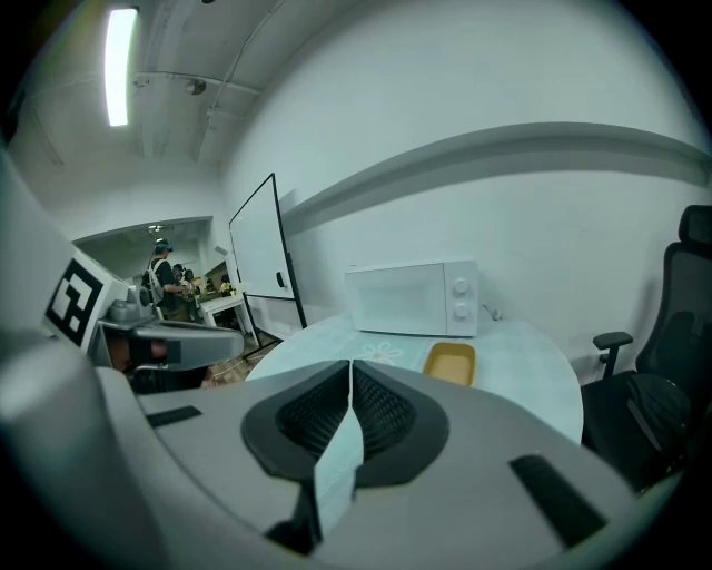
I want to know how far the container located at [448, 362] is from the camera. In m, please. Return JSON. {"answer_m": 0.394}
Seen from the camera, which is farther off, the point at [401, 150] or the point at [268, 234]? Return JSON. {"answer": "point at [268, 234]"}
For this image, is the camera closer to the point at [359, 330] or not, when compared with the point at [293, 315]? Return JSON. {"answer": true}
